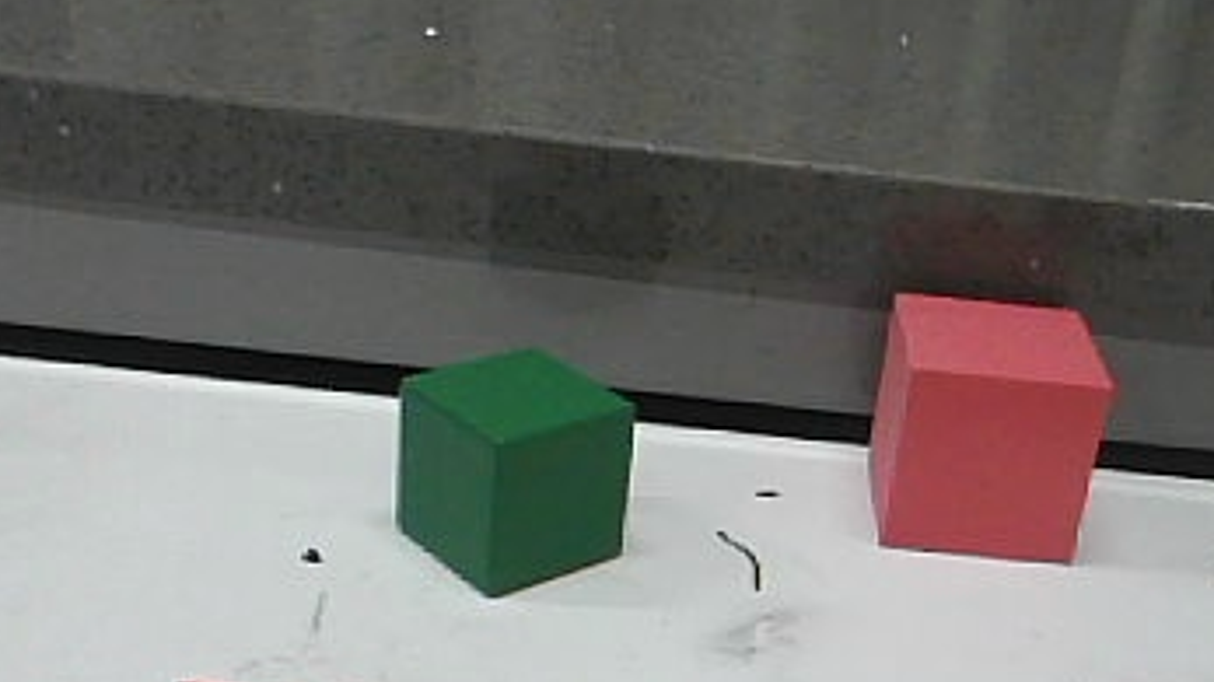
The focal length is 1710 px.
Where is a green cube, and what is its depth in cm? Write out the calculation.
Position in the image: (509, 438)
Endpoints: (514, 354), (514, 589)
Apparent size = 589 − 354 = 235 px
Real size ≈ 6.8 cm
Distance from the camera = focal length × real size ÷ apparent size = 1710 × 6.8 ÷ 235 = 49.5 cm
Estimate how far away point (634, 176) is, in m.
0.544
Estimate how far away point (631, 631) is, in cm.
46.7
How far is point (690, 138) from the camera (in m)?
0.553
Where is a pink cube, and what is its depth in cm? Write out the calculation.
Position in the image: (998, 386)
Endpoints: (979, 555), (1004, 304)
Apparent size = √((1004 − 979)² + (555 − 304)²) = 252 px
Real size ≈ 8.0 cm
Distance from the camera = focal length × real size ÷ apparent size = 1710 × 8.0 ÷ 252 = 54.3 cm
